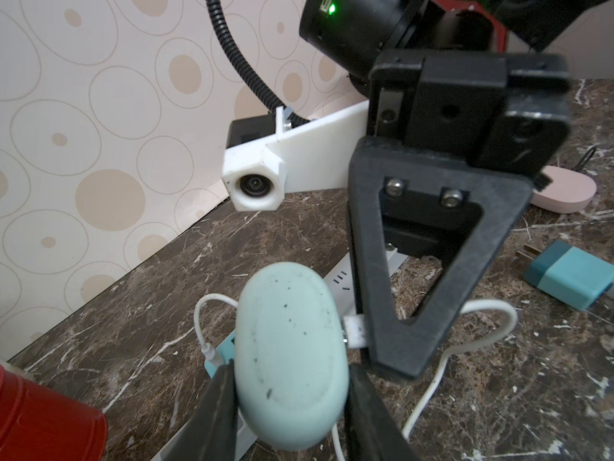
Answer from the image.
In terms of distance from the camera, by what margin does point column 11, row 59 exceed point column 213, row 359?
A: 22.3 cm
B: 39.5 cm
C: 12.6 cm
C
Can you estimate how far point column 14, row 181 is from point column 213, row 359?
A: 72.8 cm
B: 25.2 cm
C: 42.8 cm
C
Which lies at the greater depth: point column 71, row 72 or point column 505, row 179?
A: point column 505, row 179
B: point column 71, row 72
B
For this image, determine the depth of point column 530, row 169.
A: 4.8 cm
B: 9.8 cm
B
How far off is point column 14, row 181 from whoever took this picture?
A: 35.1 cm
B: 18.4 cm
A
Give the depth of point column 115, row 171 relative to the camera.
A: 158.0 cm
B: 302.3 cm
C: 82.6 cm
D: 43.2 cm
D
